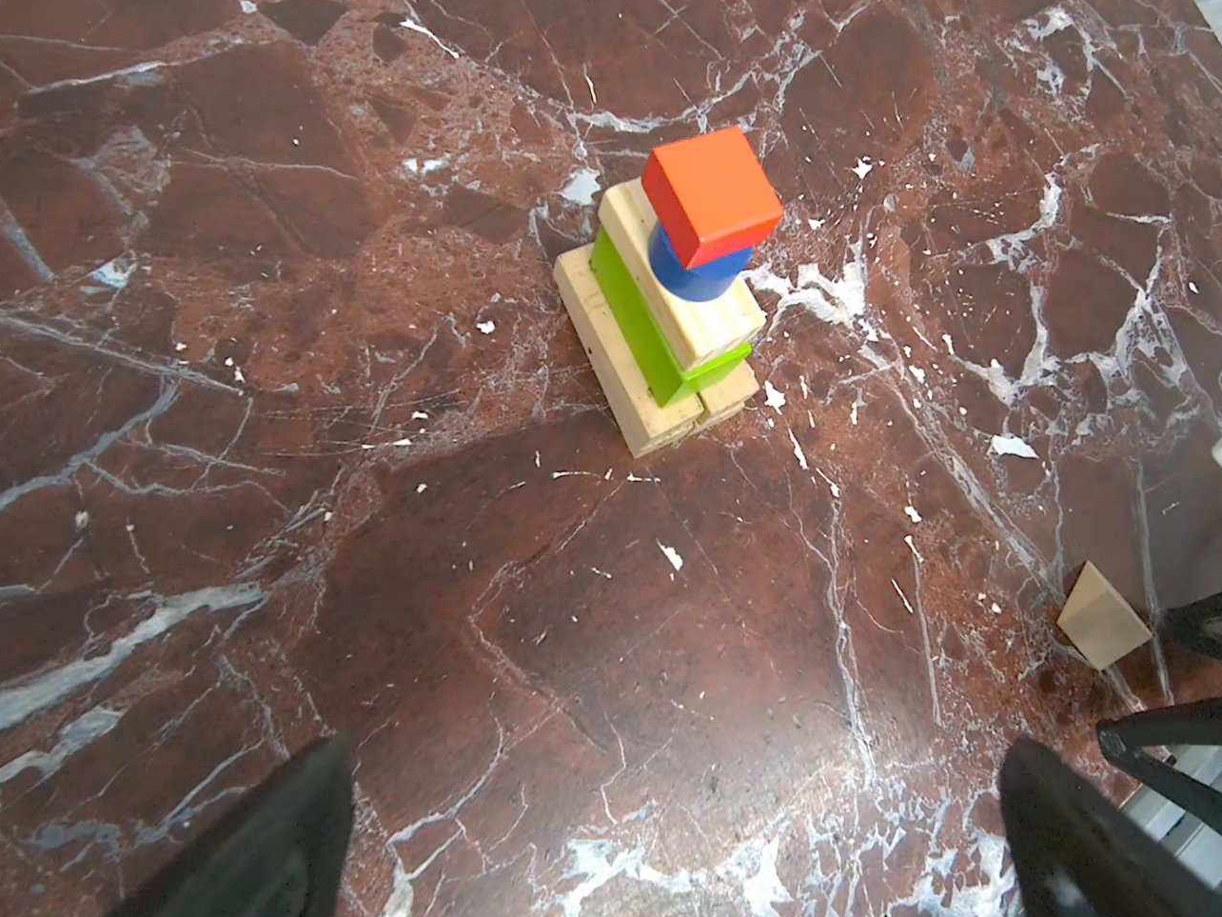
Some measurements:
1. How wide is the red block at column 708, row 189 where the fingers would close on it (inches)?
I'd say 1.3 in.
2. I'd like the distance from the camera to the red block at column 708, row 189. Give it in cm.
I'd estimate 18.2 cm.
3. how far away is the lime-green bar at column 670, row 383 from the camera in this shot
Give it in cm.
22.5 cm from the camera.
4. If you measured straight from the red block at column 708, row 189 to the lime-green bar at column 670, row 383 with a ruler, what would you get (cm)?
Approximately 6.6 cm.
